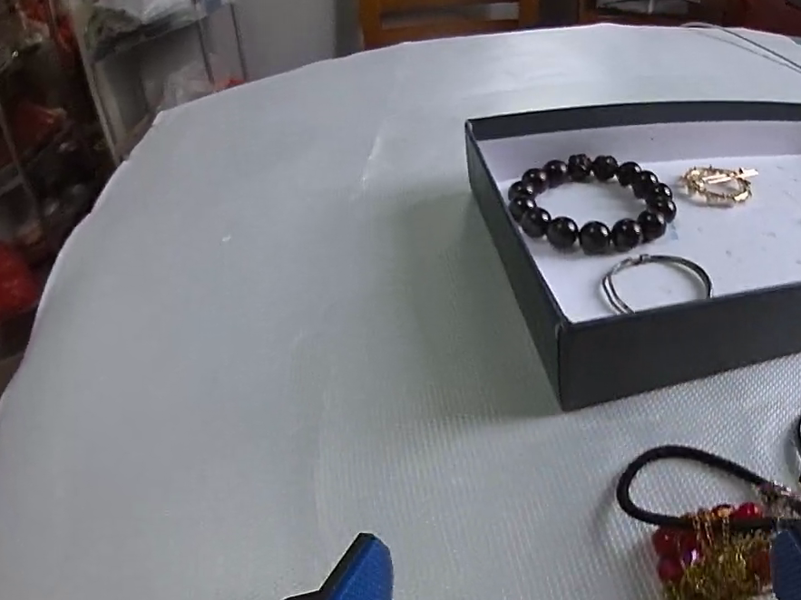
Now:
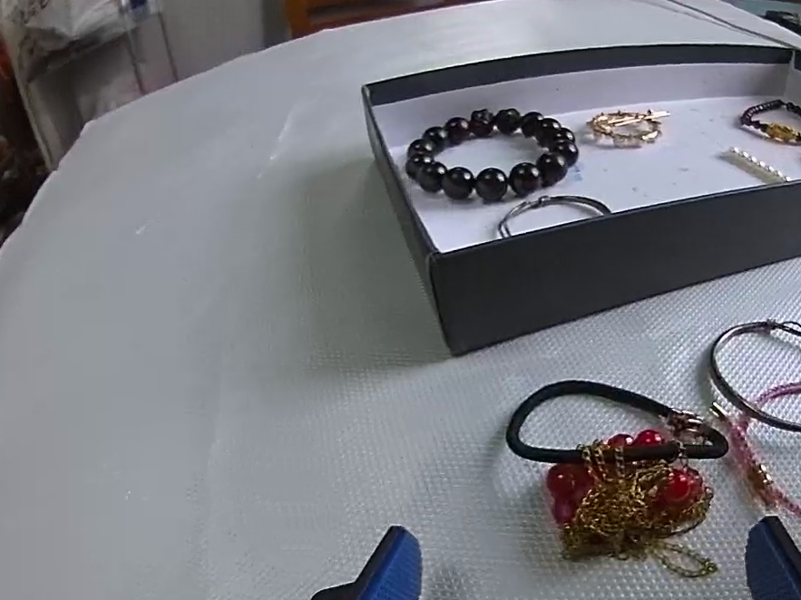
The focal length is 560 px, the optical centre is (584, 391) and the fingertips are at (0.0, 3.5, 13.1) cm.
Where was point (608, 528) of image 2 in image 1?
[711, 589]
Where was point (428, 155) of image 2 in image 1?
[530, 198]
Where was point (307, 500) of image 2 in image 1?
[420, 544]
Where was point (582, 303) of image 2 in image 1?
[684, 368]
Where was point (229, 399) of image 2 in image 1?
[332, 434]
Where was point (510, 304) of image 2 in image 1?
[619, 367]
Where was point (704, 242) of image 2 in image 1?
[794, 318]
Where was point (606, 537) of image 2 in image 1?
[707, 596]
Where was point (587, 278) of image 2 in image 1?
[691, 347]
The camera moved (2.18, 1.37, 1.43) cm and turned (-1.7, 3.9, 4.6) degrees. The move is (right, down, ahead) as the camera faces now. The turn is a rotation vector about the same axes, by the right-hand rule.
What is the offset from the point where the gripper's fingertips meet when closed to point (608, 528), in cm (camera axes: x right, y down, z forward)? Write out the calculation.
Same point in image 1: (711, 589)
Lens distortion: too large to triangulate
Depth by eye: about 12.7 cm
Right of the camera = (x - centre x) * depth / focal length = (608 - 584) * 12.7 / 560 = 0.5 cm
Down from the camera = (y - centre y) * depth / focal length = (528 - 391) * 12.7 / 560 = 3.1 cm
Offset = (right, down, depth) - fingertips = (0.5, 3.1, 12.7) - (0.0, 3.5, 13.1) = (0.5, -0.4, -0.4) cm
Between the fingers? yes
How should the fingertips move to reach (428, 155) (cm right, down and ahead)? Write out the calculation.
Same point in image 1: (530, 198)
Lens distortion: too large to triangulate
Depth by eye: about 24.4 cm
Right of the camera: about -7.5 cm
Down from the camera: about -11.3 cm
Offset = (right, down, depth) - fingertips = (-7.5, -11.3, 24.4) - (0.0, 3.5, 13.1) = (-7.5, -14.8, 11.3) cm
Between the fingers? no
